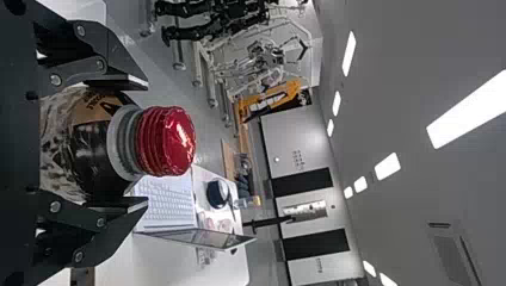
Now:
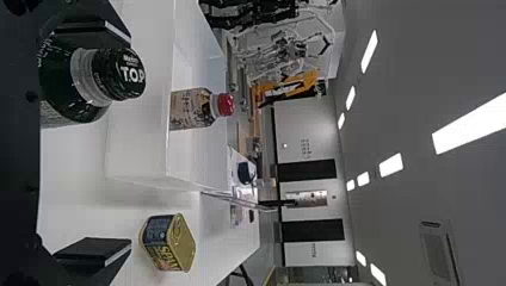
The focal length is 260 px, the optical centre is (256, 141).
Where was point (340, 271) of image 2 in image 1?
[350, 284]
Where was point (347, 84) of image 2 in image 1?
[331, 88]
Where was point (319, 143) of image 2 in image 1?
[311, 153]
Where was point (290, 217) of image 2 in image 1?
[291, 233]
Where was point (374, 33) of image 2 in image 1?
[351, 35]
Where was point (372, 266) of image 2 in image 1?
[383, 275]
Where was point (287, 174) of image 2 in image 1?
[282, 188]
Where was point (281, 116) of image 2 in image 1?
[268, 129]
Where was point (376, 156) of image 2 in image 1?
[371, 159]
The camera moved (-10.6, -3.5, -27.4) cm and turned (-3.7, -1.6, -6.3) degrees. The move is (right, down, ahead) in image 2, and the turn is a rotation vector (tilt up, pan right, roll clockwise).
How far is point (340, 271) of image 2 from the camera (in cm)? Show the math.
In image 1: (350, 284)
Lens distortion: small
Without the rotation = (350, 284) rotated by (3.7, 1.6, 6.3) degrees = (340, 274)
Parallax in y = 274 − 271 = 3 px, too small to triangulate
Depth ≈ 874.0 cm
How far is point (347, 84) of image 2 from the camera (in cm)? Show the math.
In image 1: (331, 88)
Lens distortion: small
Without the rotation = (331, 88) rotated by (3.7, 1.6, 6.3) degrees = (347, 79)
Parallax in y = 79 − 84 = -5 px, too small to triangulate
Depth ≈ 743.0 cm
